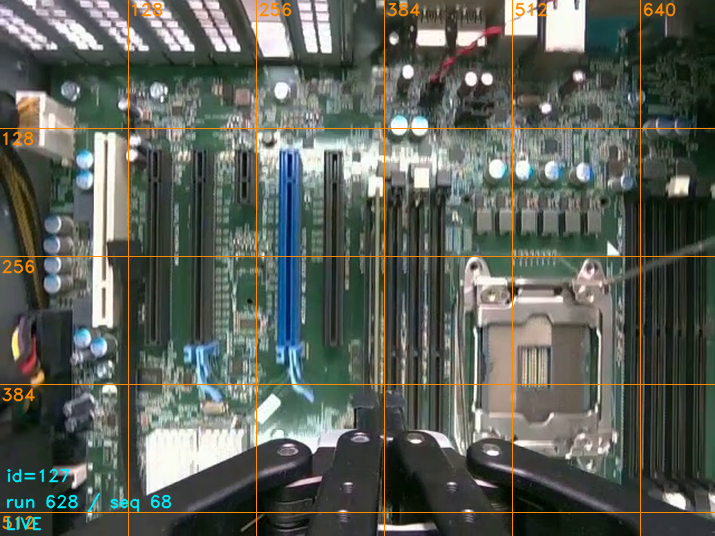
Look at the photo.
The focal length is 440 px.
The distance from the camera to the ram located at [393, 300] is 8 inches.
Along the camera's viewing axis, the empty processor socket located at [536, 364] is 8 inches out.
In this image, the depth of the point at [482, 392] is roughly 8 inches.
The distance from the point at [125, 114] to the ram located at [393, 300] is 6 inches.
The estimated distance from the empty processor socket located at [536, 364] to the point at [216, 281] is 6 inches.
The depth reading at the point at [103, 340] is 8 inches.
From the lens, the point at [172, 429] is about 8 inches away.
